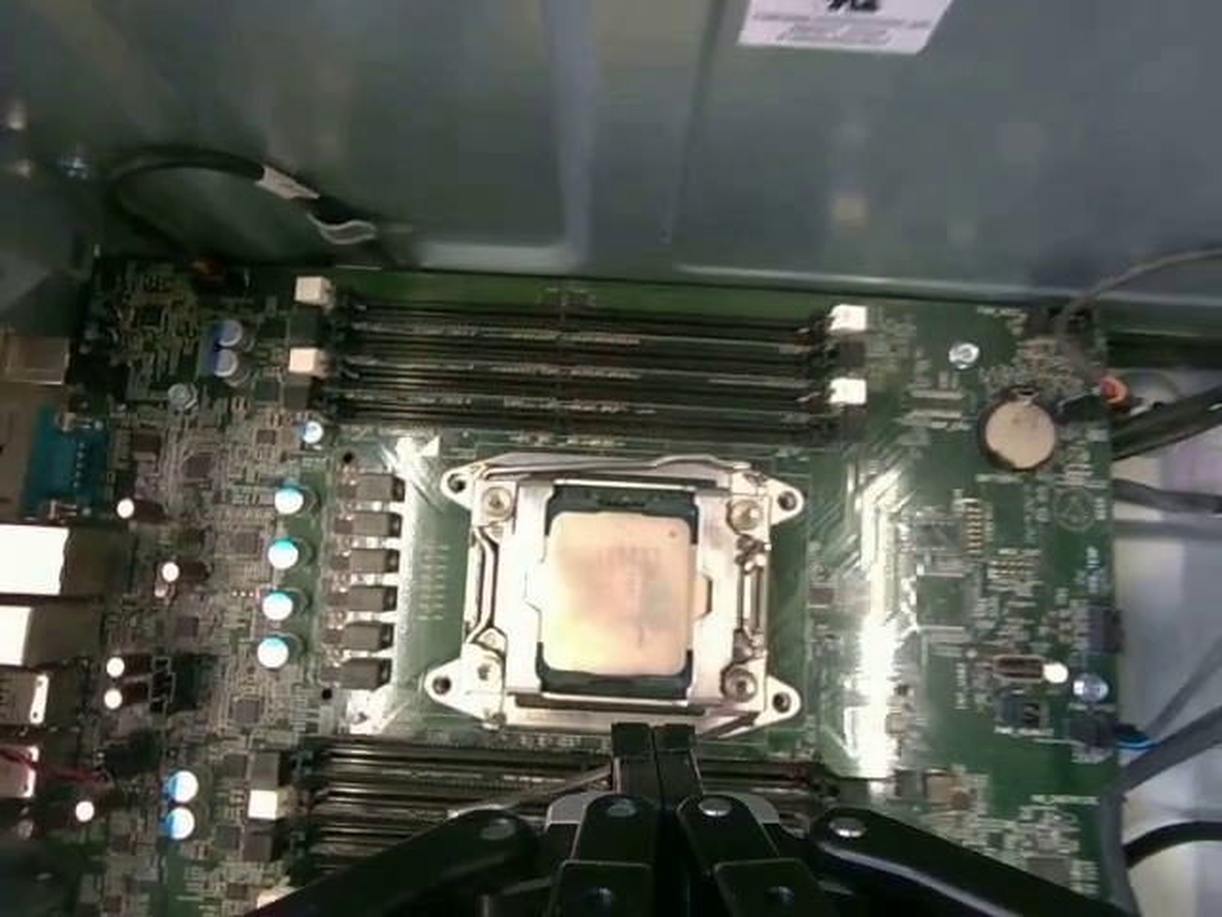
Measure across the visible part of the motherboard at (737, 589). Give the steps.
Real size: about 28.1 cm
Edges: (119, 589), (1110, 589)
Size in pixels = 1110 - 119 = 991 px
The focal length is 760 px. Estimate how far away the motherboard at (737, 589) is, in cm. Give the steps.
Depth = focal length * real size / size in pixels = 760 * 28.1 / 991 = 21.5 cm
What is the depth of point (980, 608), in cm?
21.4
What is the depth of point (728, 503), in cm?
21.1
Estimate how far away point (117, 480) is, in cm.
21.4
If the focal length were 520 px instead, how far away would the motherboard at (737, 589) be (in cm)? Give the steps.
Depth = focal length * real size / size in pixels = 520 * 28.1 / 991 = 14.7 cm
